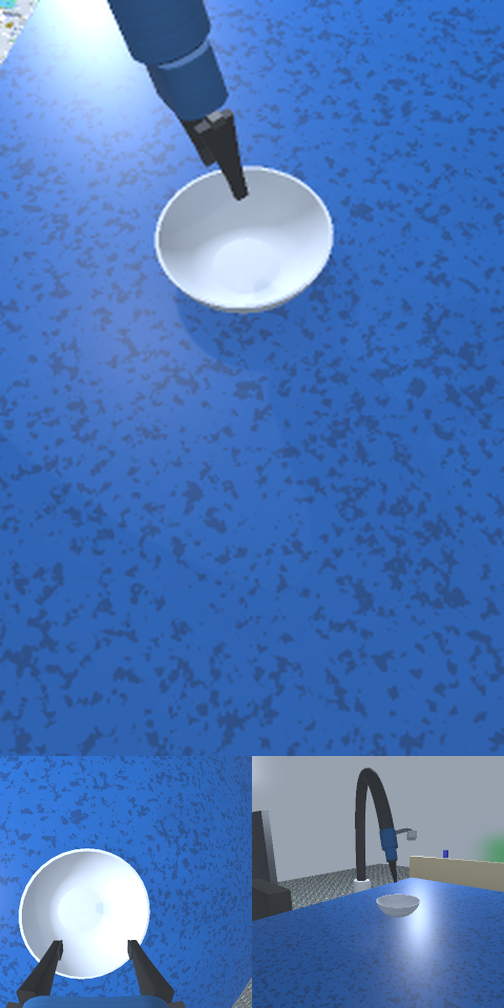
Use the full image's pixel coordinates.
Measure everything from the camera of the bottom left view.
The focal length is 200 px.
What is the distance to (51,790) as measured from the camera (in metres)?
0.228

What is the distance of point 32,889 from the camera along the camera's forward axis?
0.191 metres

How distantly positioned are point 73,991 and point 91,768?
13.07 inches

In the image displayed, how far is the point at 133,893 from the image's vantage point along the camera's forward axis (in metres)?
0.247

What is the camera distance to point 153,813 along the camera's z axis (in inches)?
11.46

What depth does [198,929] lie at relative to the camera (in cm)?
34.3

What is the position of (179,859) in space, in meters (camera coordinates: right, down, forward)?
(0.089, -0.036, 0.314)

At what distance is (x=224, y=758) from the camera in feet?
1.229

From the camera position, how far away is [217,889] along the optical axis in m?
0.359

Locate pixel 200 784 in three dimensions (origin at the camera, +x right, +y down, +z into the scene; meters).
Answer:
(0.152, -0.189, 0.334)

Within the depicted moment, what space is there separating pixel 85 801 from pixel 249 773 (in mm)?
495

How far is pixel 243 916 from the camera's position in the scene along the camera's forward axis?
0.407 meters

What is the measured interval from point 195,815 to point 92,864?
0.713 feet

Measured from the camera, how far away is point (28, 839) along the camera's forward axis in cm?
22.0

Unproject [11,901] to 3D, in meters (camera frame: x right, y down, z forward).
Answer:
(-0.143, 0.025, 0.214)
